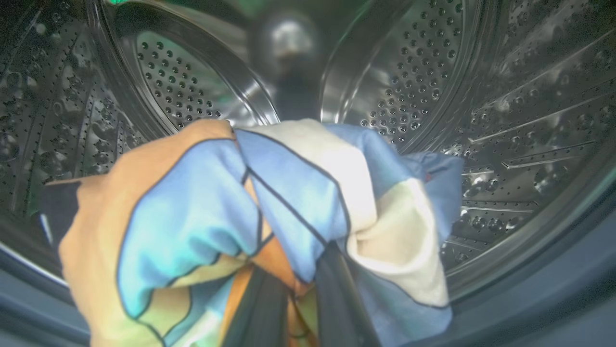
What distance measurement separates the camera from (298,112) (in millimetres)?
341

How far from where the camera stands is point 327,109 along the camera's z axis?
0.340 m

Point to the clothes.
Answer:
(216, 207)

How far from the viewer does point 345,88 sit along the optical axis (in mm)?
337
